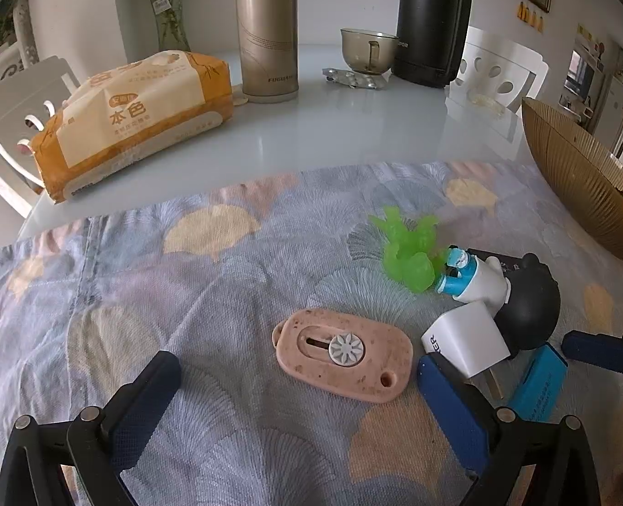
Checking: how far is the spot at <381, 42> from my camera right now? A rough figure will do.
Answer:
0.36 metres
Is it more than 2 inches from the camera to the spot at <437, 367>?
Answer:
yep
